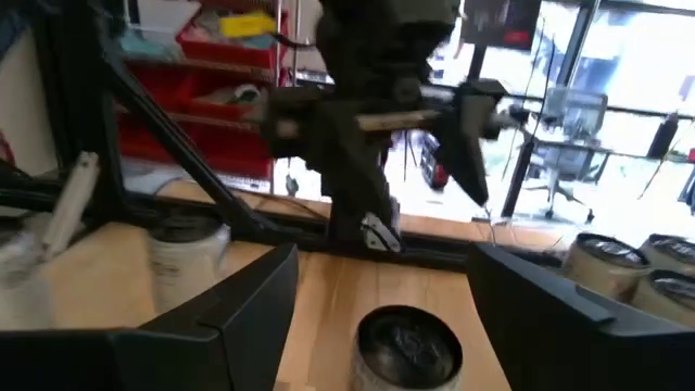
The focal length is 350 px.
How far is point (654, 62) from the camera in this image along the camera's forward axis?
2.261 m

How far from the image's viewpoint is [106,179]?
50.7 centimetres

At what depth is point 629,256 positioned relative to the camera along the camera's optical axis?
0.285 meters

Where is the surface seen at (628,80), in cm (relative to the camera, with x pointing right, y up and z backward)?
(182.7, 76.1, -232.3)

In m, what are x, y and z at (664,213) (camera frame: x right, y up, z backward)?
(2.593, -0.153, -2.917)

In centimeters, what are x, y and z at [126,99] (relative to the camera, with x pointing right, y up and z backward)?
(-30.2, 12.7, -46.3)

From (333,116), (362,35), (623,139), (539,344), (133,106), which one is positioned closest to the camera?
(539,344)

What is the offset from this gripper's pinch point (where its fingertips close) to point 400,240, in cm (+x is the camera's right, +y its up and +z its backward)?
(6.1, -5.1, -43.4)

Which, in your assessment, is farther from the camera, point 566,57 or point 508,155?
point 508,155

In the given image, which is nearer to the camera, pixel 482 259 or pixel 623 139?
pixel 482 259

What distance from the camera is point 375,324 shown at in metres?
0.189

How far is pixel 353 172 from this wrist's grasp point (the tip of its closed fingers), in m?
0.111

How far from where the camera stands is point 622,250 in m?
0.293

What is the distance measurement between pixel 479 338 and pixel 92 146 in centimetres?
56.7

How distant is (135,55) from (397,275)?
2324 millimetres

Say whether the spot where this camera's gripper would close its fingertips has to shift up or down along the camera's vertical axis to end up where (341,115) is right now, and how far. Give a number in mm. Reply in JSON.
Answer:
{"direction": "up", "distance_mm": 66}

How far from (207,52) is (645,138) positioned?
2688 mm

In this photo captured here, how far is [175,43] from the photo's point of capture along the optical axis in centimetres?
210.4

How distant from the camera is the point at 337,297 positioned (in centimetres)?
44.0

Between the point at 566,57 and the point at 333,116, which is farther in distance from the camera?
the point at 566,57

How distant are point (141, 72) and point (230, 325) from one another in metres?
2.609

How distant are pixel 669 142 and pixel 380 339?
2.514 meters

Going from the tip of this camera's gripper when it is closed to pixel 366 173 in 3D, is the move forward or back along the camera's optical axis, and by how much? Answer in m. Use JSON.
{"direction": "forward", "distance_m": 0.099}

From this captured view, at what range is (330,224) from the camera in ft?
1.764

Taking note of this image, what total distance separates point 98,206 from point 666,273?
668 millimetres

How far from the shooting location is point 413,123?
0.852ft

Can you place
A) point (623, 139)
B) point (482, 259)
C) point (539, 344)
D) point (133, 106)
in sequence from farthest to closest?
point (623, 139) → point (133, 106) → point (482, 259) → point (539, 344)
